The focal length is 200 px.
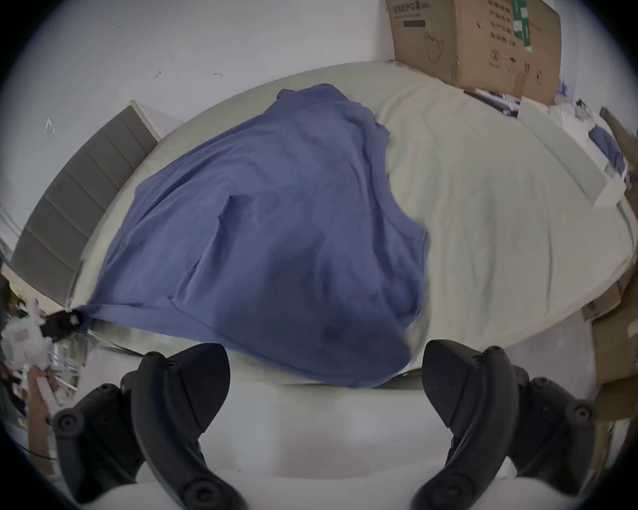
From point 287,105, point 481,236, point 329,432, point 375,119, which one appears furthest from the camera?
point 287,105

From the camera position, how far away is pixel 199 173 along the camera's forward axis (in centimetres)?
33.2

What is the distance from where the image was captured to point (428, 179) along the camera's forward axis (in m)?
0.198

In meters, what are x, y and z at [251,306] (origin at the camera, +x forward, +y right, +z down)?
(0.170, -0.060, 0.045)

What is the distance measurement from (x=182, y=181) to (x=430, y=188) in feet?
1.430

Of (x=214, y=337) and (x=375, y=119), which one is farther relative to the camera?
(x=375, y=119)

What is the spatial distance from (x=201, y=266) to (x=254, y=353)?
0.112m

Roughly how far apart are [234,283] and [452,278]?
197 millimetres

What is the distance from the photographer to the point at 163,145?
720 mm

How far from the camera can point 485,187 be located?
0.577ft

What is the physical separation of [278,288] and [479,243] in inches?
7.45

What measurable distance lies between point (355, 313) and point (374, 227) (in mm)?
81

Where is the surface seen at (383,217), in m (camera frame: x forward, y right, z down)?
(0.185, 0.062, -0.036)

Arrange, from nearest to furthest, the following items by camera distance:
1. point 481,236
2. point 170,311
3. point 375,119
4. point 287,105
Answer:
point 481,236 < point 170,311 < point 375,119 < point 287,105

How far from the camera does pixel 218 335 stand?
0.532 ft

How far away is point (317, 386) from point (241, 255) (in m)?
0.143

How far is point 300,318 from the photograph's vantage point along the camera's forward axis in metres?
0.156

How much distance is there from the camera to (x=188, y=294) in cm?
18.7

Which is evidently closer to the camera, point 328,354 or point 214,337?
point 328,354

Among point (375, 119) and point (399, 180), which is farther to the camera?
point (375, 119)

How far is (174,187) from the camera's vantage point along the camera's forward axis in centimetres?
33.5

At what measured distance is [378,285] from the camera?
15.6 cm

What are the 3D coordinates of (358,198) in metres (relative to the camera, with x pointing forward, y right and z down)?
(0.202, 0.041, -0.059)
